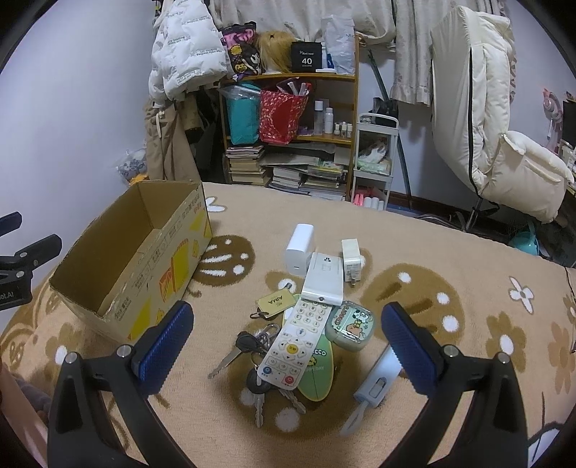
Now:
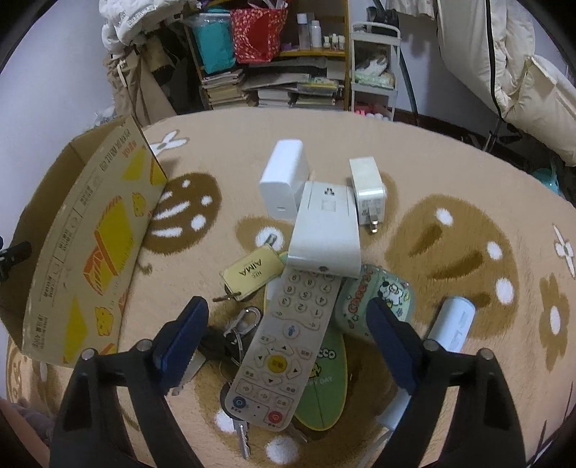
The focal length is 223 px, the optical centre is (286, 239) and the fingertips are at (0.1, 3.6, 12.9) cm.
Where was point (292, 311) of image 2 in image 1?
[301, 322]
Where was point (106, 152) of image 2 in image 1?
[186, 206]
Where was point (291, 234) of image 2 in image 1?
[302, 283]
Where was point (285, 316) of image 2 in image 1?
[298, 324]
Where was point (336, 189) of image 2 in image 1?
[331, 258]
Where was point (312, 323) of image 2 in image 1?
[313, 329]
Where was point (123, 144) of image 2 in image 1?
[195, 204]
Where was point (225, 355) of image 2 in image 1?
[256, 347]
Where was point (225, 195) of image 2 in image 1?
[258, 255]
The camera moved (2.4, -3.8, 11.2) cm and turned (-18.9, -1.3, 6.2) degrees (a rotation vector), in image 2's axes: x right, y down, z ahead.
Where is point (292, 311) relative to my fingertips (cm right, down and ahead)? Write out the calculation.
In image 1: (301, 322)
Lens distortion: small
With the camera's turn undone = (301, 322) rotated by (18.9, 1.3, -6.2) degrees = (310, 243)
Parallax in y = 243 - 311 = -68 px
Pixels from centre = 243 - 239 = 4 px
Depth = (focal length × move down - pixels from centre × move ahead) / parallax = (223 × (-3.8) - 4 × 11.2) / (-68) = (-847.4 - 44.8) / (-68) = -892.2 / (-68) = 13.1 cm
Right of the camera ≈ 0.3 cm
Down from the camera ≈ 4.4 cm
From the fingertips = (right, down, depth) - fingertips = (0.3, 4.4, 13.1) - (0.1, 3.6, 12.9) = (0.2, 0.8, 0.2) cm
Would the fingertips close on that exact spot? yes
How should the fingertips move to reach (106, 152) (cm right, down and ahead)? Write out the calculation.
In image 1: (186, 206)
Lens distortion: too large to triangulate
Estimated depth ≈ 13.7 cm
Right of the camera ≈ -16.0 cm
Down from the camera ≈ -7.7 cm
From the fingertips = (right, down, depth) - fingertips = (-16.0, -7.7, 13.7) - (0.1, 3.6, 12.9) = (-16.1, -11.3, 0.8) cm
Would the fingertips close on that exact spot? no
